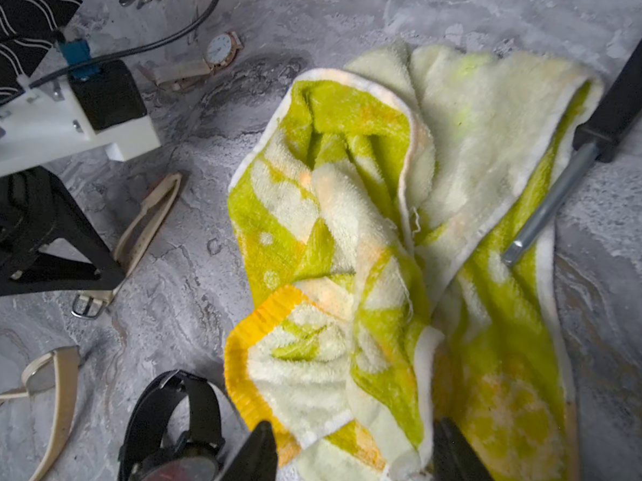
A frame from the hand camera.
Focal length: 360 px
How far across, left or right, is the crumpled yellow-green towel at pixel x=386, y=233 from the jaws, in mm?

Right by 13 mm

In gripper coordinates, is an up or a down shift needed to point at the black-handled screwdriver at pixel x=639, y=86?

Up

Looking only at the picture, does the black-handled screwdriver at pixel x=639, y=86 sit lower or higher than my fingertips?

Higher

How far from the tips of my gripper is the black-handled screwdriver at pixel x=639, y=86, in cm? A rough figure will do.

19 cm

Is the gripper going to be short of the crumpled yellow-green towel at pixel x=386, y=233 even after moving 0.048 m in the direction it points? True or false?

True

